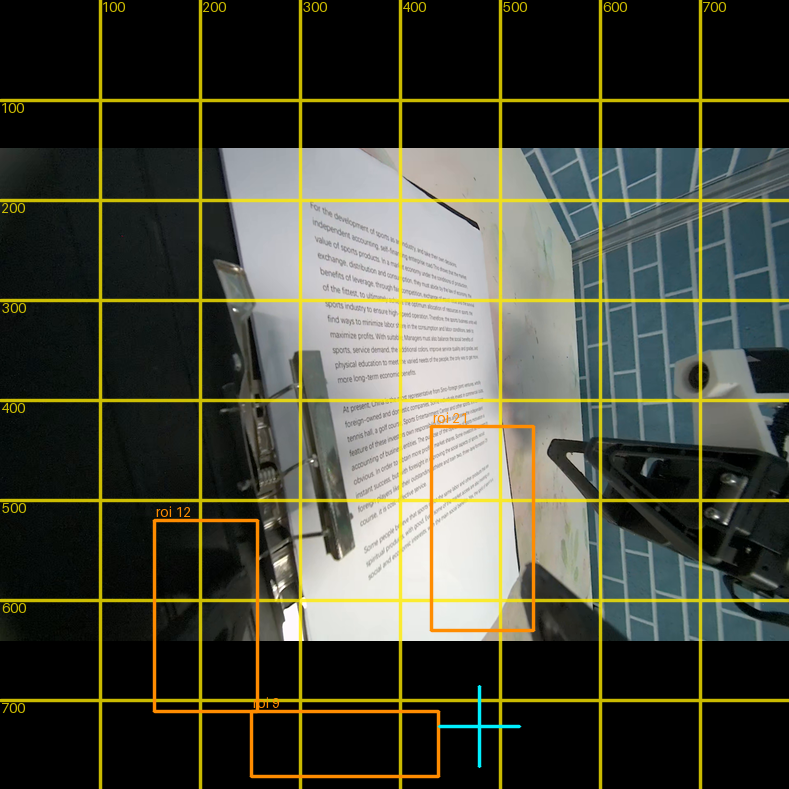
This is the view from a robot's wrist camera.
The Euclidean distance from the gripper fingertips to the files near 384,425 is 7.4 cm.
